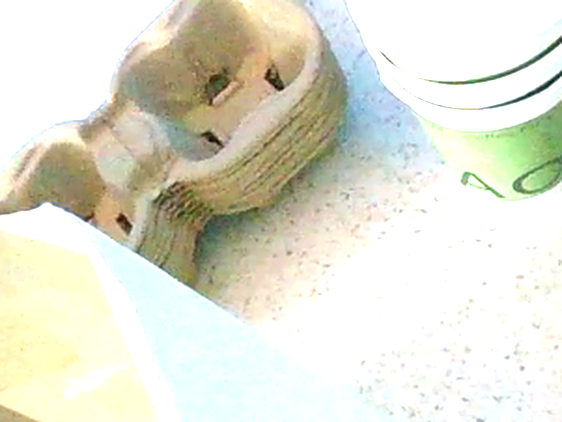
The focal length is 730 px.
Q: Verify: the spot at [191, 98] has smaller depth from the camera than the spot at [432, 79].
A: No
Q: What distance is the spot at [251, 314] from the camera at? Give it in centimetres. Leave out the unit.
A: 39.5
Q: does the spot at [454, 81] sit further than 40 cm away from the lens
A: No
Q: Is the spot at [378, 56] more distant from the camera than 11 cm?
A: Yes
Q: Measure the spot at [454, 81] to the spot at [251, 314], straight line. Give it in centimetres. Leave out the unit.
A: 19.0
